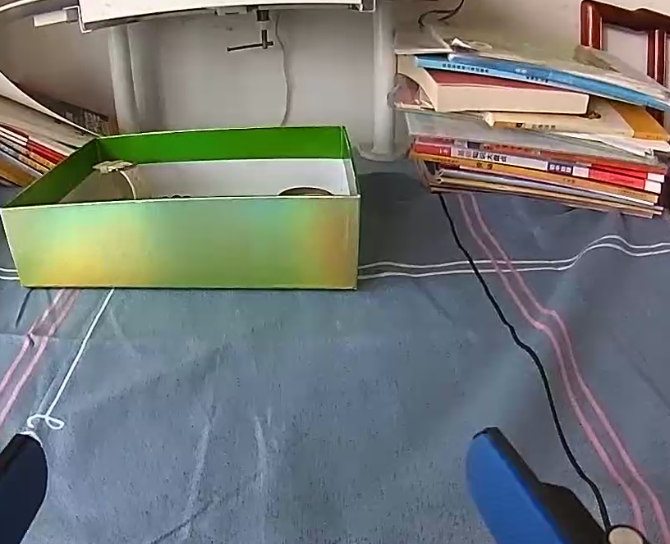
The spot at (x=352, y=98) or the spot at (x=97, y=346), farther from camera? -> The spot at (x=352, y=98) lies farther out.
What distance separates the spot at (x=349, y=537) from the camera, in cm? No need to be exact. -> The spot at (x=349, y=537) sits about 20 centimetres away.
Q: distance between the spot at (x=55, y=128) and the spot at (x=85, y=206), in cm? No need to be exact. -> 30 centimetres
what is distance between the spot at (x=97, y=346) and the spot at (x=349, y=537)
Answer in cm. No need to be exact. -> About 21 centimetres, straight-line.
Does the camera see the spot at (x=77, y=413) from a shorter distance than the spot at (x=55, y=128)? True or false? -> True.
